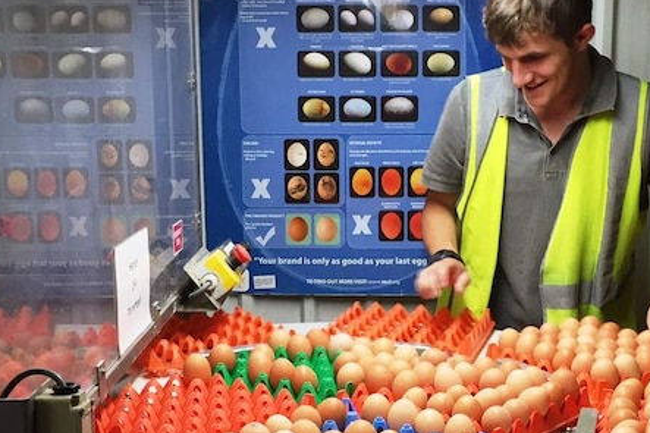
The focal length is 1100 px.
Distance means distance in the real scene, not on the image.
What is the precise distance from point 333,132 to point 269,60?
32 cm

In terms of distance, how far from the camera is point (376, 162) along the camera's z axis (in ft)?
12.6

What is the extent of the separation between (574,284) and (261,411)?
4.83ft

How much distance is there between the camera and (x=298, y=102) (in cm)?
380

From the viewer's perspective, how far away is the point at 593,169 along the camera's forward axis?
335 cm

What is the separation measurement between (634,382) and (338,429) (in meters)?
0.69

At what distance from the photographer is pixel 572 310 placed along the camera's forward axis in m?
3.35

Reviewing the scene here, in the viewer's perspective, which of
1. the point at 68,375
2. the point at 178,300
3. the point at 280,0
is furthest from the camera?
the point at 280,0

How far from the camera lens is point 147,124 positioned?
2897 millimetres

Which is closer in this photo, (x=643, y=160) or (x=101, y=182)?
(x=101, y=182)

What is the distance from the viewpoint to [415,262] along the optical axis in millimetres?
3876

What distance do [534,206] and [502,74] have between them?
0.44 meters

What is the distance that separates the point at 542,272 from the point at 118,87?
152cm

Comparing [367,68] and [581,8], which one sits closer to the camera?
[581,8]

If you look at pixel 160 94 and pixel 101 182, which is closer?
pixel 101 182

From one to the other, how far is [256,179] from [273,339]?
1.12 metres

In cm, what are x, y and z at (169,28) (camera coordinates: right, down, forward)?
(-46, -55, 333)

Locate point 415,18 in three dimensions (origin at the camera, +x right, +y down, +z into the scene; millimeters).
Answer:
(307, -663, 3752)

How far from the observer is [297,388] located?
2.46m

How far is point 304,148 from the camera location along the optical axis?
3832 mm

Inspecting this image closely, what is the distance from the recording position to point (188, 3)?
12.1 ft

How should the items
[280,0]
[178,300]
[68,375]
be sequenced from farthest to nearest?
[280,0] → [178,300] → [68,375]

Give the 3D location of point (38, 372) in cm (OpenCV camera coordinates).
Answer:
(-36, 20, 139)
